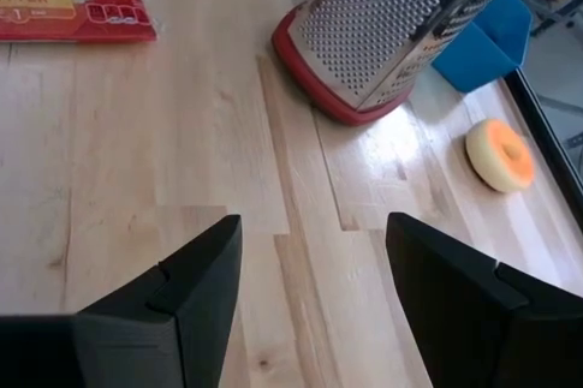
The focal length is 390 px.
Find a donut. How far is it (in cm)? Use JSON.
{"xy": [498, 151], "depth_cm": 39.7}
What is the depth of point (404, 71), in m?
0.300
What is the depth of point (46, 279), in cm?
18.9
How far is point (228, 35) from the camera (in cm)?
32.4
